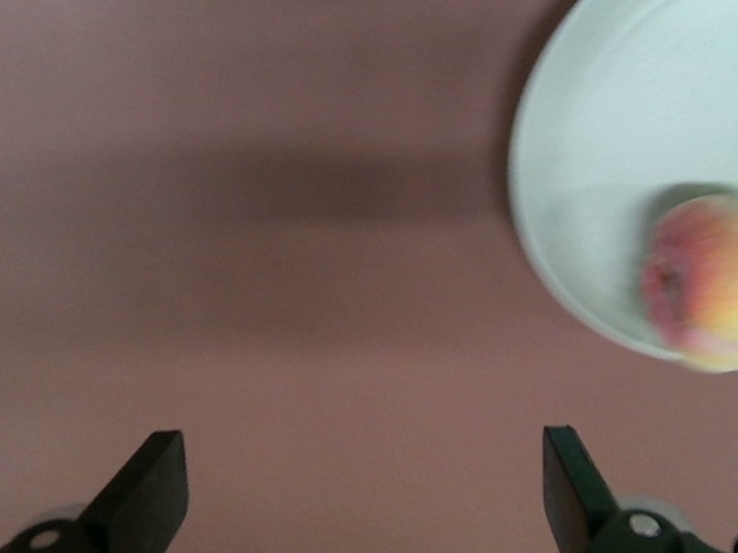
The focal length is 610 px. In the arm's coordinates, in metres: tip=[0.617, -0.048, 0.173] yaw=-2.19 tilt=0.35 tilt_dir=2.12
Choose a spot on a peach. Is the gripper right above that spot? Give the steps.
Peach: pixel (734, 279)
Going straight down, the gripper lands at: (428, 186)
Offset right in the image ≈ 0.137 m
Offset up in the image ≈ -0.012 m
Image right, in the arm's axes = (cos(yaw), sin(yaw)) = (cos(-2.19), sin(-2.19)) = (-0.580, -0.814)
Image up, in the arm's axes = (-sin(yaw), cos(yaw)) = (0.814, -0.580)
Move = offset right × image right + offset up × image up = 0.137 × (-0.580, -0.814) + (-0.012) × (0.814, -0.580) = (-0.089, -0.105) m
Goal = tip + move = (0.617, -0.048) + (-0.089, -0.105) = (0.528, -0.153) m
Distance to move = √((-0.089)² + (-0.105)²) = 0.138 m
Lined up (within 0.02 m)? 0.138 ≥ 0.02, so no
